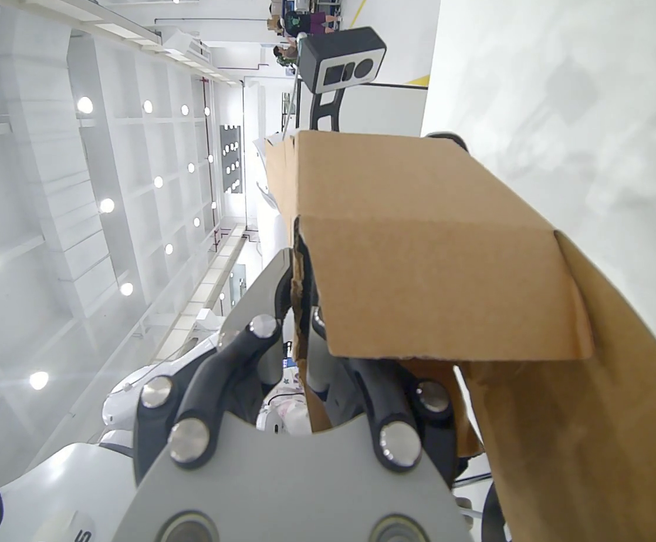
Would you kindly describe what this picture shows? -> A grey and black robotic gripper is holding the edge of an open brown cardboard box in a large, bright indoor space with white walls and many ceiling lights.
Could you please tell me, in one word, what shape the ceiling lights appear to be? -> Round
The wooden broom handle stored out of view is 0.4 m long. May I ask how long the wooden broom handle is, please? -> The wooden broom handle is 0.4 m long.
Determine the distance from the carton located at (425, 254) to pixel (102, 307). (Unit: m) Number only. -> 5.86
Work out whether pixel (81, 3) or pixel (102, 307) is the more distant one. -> pixel (102, 307)
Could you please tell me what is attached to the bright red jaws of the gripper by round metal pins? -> The gripper's jaws are not bright red; they are grey and black, with black links joined by round silver-coloured pins.
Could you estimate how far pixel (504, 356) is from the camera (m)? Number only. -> 0.07
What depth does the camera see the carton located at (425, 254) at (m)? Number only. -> 0.08
